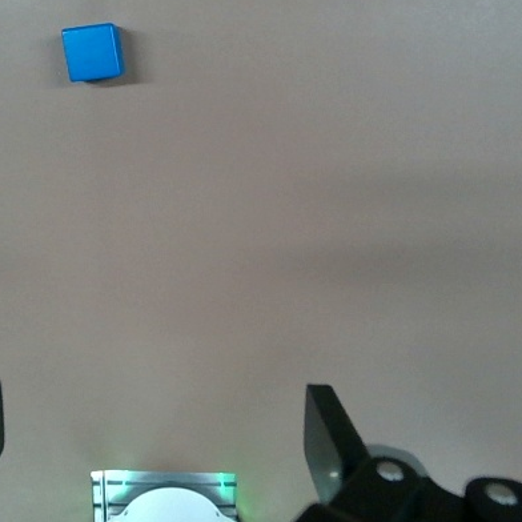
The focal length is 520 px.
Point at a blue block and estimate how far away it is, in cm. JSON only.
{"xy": [93, 47], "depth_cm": 49.0}
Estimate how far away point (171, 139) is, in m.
0.562
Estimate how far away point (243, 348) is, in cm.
63.5
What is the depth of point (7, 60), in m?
0.537
